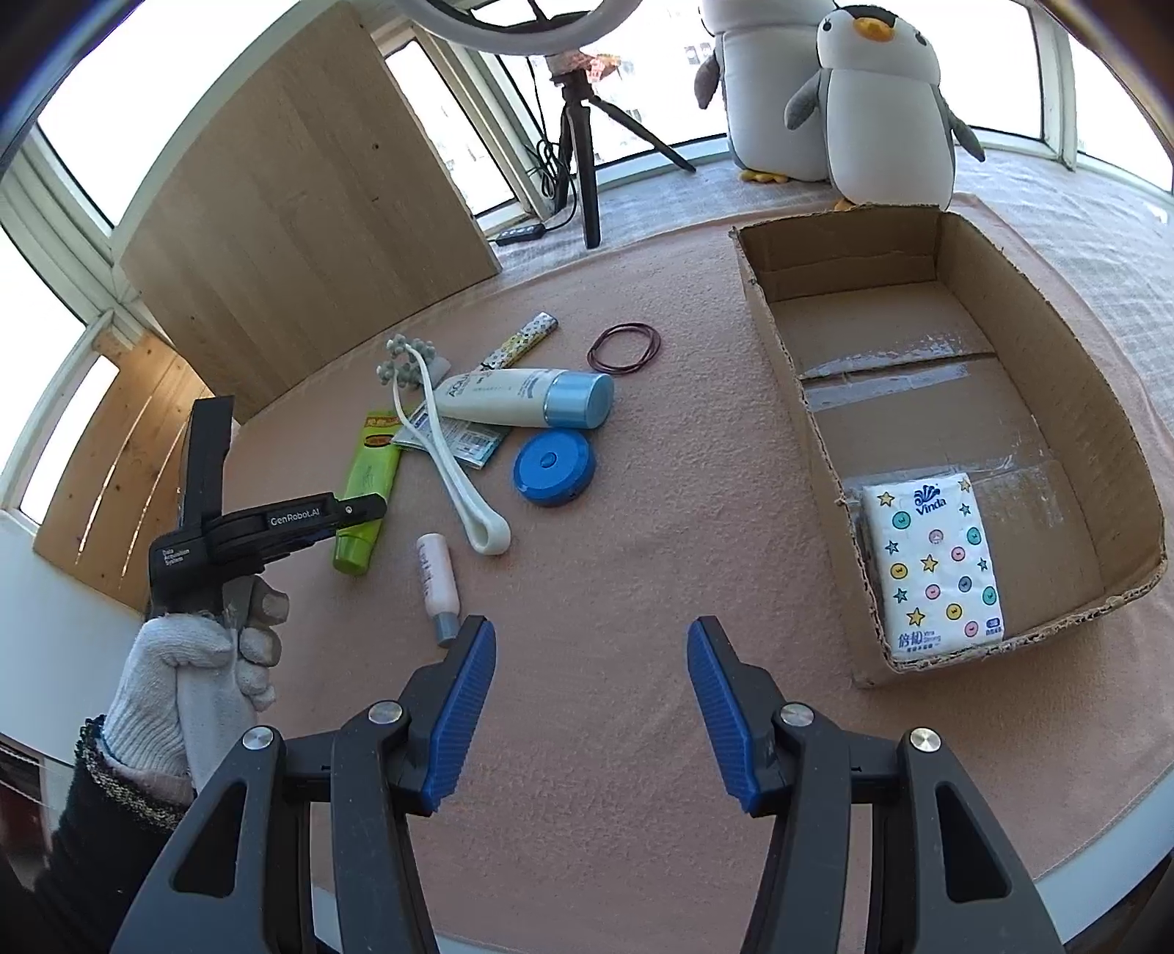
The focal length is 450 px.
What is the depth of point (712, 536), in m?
0.220
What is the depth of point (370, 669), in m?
0.262
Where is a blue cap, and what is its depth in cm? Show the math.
Position in the image: (556, 461)
Edge pixels: (520, 493), (586, 441)
Apparent span = sqrt((586 - 520)**2 + (493 - 441)**2) = 84 px
Actual span ~ 4.9 cm
Distance = focal length * actual span / apparent span = 450 * 4.9 / 84 = 26.2 cm
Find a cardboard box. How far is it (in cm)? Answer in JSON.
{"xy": [919, 356], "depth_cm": 21.0}
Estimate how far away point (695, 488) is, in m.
0.236
